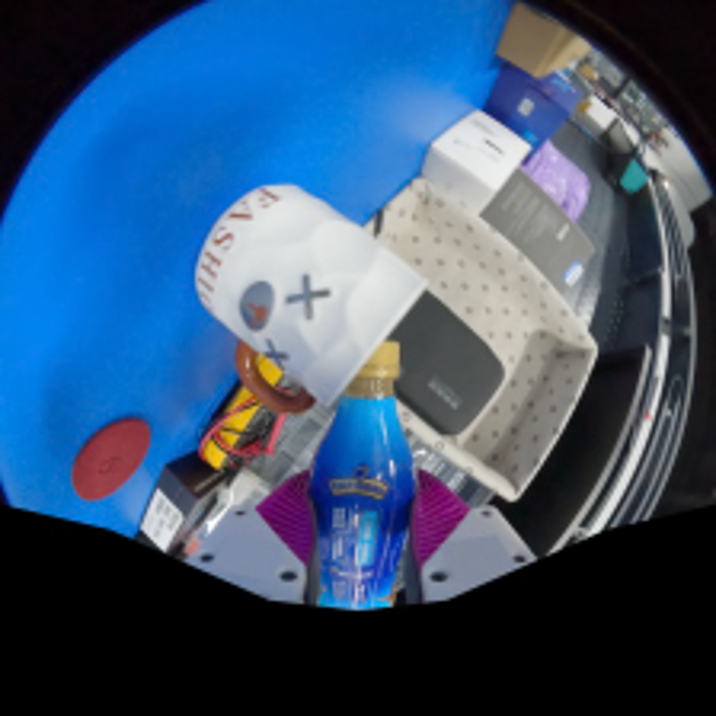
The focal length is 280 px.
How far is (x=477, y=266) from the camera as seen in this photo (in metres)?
0.362

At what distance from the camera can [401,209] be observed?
0.311m

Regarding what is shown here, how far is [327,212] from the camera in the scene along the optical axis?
0.113 meters

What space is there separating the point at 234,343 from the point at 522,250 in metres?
0.404

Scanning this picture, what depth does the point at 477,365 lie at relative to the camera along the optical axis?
280 mm

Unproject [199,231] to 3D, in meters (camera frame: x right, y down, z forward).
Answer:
(-0.070, -0.055, 0.098)

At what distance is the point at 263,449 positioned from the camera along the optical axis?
0.312 m

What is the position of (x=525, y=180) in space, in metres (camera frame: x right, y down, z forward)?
(0.258, -0.273, 0.307)

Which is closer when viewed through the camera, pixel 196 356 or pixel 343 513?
pixel 343 513

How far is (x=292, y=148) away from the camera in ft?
0.337

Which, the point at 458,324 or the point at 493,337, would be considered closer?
the point at 458,324

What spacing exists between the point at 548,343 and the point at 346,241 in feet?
1.293

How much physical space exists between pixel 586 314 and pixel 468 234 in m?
0.544

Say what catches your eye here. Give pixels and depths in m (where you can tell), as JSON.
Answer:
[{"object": "bottle", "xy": [362, 487], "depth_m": 0.105}, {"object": "blue bench", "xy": [129, 225]}]

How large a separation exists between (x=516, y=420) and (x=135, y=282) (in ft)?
1.438

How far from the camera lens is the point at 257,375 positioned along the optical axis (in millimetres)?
167

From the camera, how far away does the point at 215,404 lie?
263 mm

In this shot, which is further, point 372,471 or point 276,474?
point 276,474
